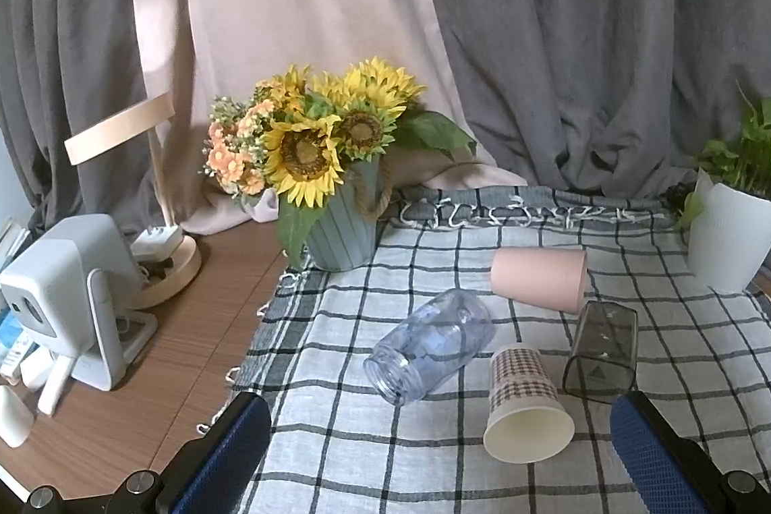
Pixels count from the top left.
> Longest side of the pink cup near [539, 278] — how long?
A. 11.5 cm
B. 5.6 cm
A. 11.5 cm
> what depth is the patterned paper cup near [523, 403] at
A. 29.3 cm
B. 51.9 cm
A. 29.3 cm
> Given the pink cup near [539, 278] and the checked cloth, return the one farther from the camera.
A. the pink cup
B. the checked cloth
A. the pink cup
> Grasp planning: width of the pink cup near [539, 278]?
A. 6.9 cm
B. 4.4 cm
A. 6.9 cm
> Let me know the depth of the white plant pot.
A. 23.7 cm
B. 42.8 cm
B. 42.8 cm
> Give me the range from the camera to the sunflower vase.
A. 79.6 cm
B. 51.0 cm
B. 51.0 cm
